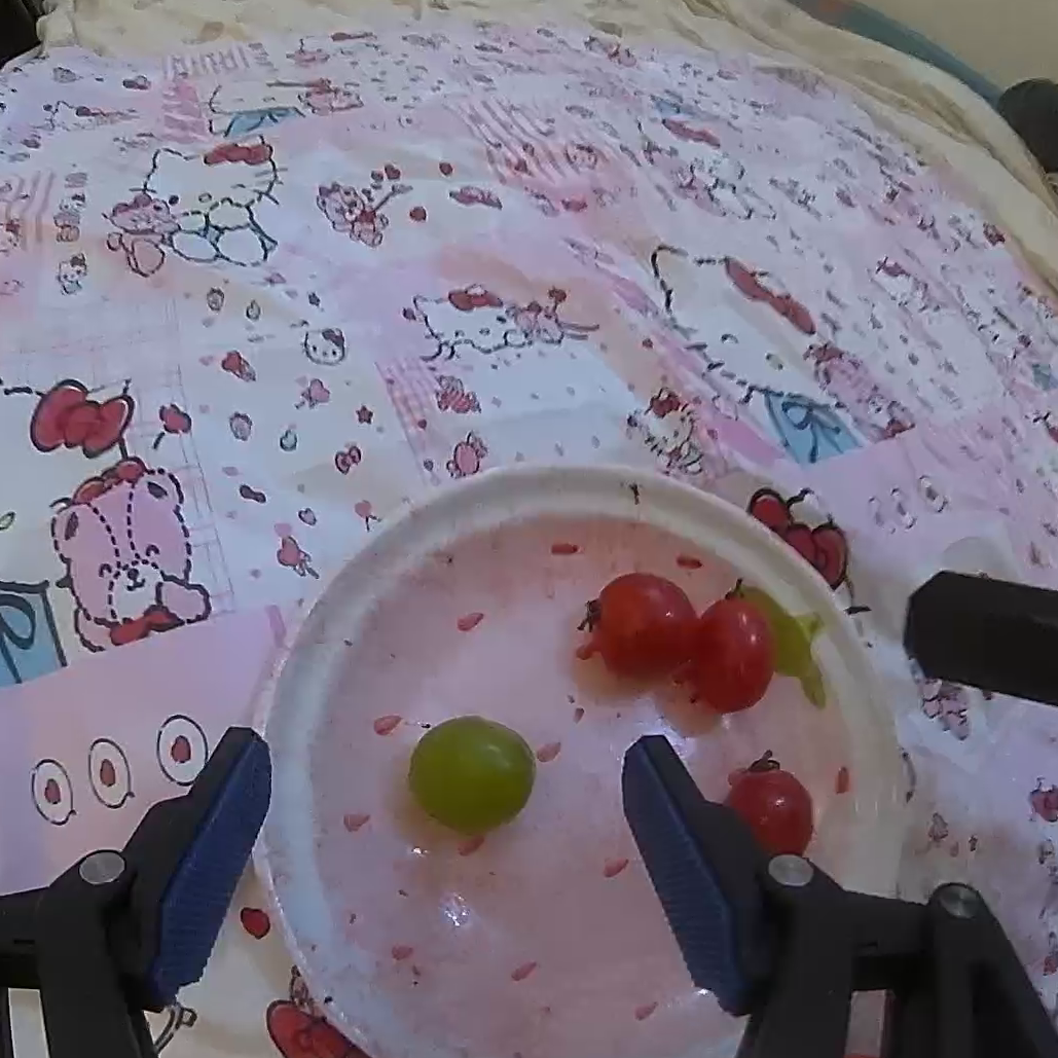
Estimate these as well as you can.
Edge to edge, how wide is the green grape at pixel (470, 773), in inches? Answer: 1.3 in.
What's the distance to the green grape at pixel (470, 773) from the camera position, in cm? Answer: 15.6 cm.
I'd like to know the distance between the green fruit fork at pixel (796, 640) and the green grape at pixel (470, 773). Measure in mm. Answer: 125 mm.
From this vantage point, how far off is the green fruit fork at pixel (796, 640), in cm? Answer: 19.5 cm.
